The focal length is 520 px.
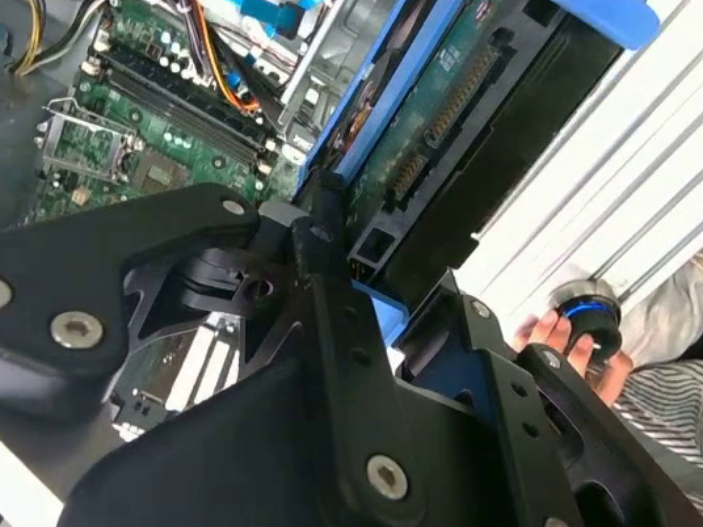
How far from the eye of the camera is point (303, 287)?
9.9 cm

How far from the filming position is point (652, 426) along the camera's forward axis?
86.9 centimetres

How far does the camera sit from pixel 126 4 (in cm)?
37.0

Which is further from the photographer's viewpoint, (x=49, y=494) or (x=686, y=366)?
(x=686, y=366)

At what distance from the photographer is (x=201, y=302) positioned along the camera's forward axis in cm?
10.4

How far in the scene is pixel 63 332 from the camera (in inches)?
2.54

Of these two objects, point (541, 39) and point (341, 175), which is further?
point (341, 175)

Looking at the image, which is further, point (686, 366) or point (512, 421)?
point (686, 366)

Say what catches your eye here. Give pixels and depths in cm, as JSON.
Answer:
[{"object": "disk", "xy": [471, 96], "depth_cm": 10.8}]

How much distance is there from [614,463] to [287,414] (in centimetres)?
6.3

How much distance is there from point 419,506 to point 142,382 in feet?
1.350

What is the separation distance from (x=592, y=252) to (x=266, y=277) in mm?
448

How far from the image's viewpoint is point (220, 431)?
0.067m

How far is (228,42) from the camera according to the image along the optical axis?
0.345 m

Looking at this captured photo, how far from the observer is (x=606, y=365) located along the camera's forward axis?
49.9 cm

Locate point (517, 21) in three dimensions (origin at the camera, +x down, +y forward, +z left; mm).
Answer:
(-47, 100, -32)

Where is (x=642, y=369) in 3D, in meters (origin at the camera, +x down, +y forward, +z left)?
(0.160, 0.800, -0.441)

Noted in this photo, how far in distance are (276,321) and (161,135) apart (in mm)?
363
